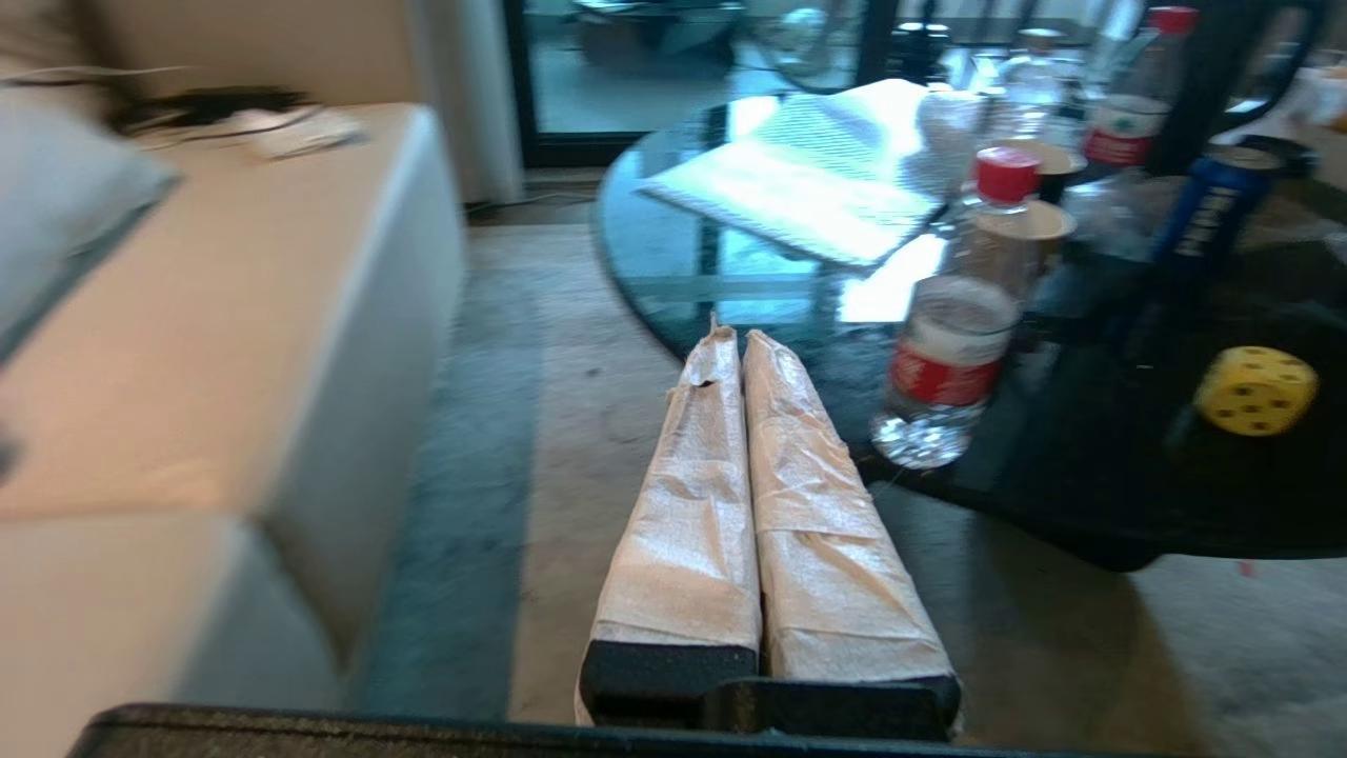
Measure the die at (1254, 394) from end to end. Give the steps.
True size ≈ 6.9 cm
Endpoints: (1235, 434), (1277, 350)
Size in the image = sqrt((1277 - 1235)^2 + (434 - 350)^2) = 94 px
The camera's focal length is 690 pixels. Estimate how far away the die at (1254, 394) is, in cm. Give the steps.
Depth = focal length * true size / size in the image = 690 * 6.9 / 94 = 50.6 cm
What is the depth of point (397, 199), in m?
0.819
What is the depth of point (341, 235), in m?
0.730
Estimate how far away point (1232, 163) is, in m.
0.617
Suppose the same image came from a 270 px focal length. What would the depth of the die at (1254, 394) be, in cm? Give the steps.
Depth = focal length * true size / size in the image = 270 * 6.9 / 94 = 19.8 cm
